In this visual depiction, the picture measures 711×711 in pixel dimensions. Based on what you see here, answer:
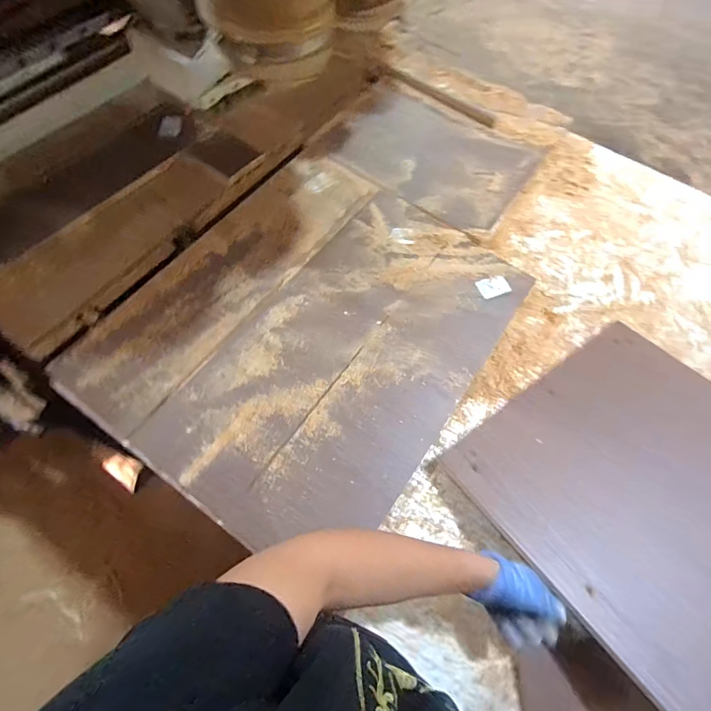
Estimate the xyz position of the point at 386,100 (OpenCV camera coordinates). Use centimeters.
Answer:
(8.0, -66.7, 107.3)

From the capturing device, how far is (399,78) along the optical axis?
112.5 cm

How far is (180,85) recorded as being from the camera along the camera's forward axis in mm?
668

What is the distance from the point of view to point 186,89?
67.0 centimetres

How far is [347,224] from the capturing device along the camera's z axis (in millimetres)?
872

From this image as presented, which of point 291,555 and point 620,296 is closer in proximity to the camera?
point 291,555

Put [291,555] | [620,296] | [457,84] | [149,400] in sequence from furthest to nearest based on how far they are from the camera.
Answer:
[457,84], [620,296], [149,400], [291,555]

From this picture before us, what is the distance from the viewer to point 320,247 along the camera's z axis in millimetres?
843

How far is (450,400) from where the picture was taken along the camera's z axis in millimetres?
707

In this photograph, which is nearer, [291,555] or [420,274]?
[291,555]

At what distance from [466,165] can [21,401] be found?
44.67 inches

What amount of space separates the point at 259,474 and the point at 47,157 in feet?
3.38

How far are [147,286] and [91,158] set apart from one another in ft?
2.14

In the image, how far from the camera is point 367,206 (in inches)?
35.24

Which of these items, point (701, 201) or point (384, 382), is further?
point (701, 201)

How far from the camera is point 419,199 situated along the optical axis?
0.91 m

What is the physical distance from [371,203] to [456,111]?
400mm

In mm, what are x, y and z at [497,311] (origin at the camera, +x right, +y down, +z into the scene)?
(282, -87, 817)

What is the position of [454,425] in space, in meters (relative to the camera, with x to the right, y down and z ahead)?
(0.172, 0.122, 0.714)

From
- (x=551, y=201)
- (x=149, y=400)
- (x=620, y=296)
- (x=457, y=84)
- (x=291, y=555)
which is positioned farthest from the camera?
(x=457, y=84)

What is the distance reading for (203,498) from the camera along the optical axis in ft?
2.08

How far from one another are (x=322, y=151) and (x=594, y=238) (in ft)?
2.12

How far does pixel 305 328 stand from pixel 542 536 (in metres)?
0.51
